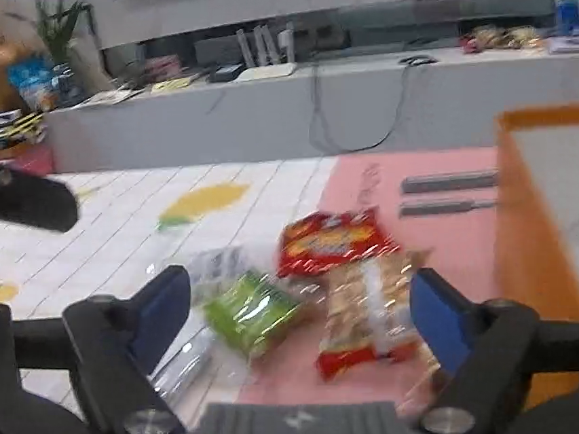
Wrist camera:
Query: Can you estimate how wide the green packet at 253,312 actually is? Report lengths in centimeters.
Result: Looks like 4.8 cm.
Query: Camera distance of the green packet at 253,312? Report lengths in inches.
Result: It's about 12.2 in away.
